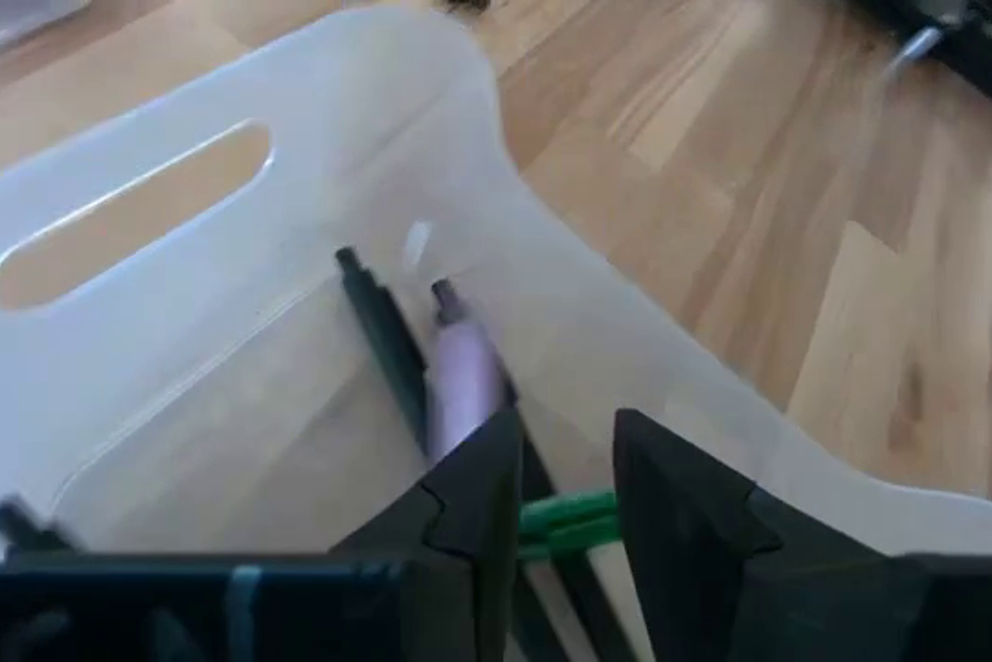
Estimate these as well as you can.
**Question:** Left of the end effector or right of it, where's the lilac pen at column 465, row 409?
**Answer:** left

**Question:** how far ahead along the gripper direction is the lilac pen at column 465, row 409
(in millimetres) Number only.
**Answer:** 52

